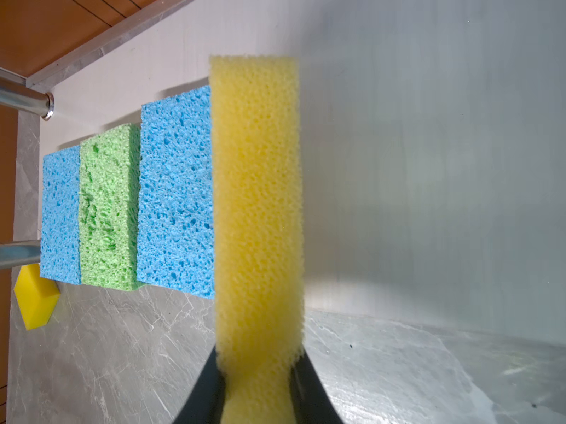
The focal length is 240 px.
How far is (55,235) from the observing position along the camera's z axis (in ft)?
0.698

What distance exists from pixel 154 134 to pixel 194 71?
5.3cm

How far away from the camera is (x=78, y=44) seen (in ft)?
1.215

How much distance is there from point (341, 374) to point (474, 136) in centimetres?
16.9

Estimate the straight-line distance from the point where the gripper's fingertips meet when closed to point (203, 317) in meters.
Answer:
0.170

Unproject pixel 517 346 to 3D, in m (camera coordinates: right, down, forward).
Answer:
(0.132, 0.072, 0.153)

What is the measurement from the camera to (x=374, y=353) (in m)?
0.180

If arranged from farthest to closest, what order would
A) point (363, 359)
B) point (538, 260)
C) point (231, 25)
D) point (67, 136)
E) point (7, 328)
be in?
1. point (7, 328)
2. point (67, 136)
3. point (363, 359)
4. point (231, 25)
5. point (538, 260)

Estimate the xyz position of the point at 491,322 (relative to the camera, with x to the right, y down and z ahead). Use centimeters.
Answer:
(8.1, 4.0, 10.4)

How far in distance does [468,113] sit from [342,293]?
0.091m

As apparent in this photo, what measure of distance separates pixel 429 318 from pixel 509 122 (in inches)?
3.15

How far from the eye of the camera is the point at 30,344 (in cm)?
39.4

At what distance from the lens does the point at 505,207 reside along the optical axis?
10.2 centimetres

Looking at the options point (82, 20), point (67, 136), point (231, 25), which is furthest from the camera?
point (82, 20)

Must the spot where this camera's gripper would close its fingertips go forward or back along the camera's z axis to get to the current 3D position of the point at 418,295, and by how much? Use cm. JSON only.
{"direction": "forward", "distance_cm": 1.8}

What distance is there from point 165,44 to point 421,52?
0.175 metres

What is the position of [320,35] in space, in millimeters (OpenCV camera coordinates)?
(20, -90, 130)

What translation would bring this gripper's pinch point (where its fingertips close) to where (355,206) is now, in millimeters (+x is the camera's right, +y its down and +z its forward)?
(46, -51, 28)

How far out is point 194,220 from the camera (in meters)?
0.137

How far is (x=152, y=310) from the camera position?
268 millimetres

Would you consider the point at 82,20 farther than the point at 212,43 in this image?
Yes

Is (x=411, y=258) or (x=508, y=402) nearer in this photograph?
(x=411, y=258)

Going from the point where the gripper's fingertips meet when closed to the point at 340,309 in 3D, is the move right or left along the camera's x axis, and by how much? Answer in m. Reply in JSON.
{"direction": "right", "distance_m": 0.040}

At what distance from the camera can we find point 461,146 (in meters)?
0.107

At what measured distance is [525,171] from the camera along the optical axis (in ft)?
0.328

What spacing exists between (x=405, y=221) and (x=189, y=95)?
0.135 metres

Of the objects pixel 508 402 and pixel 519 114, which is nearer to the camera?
pixel 519 114
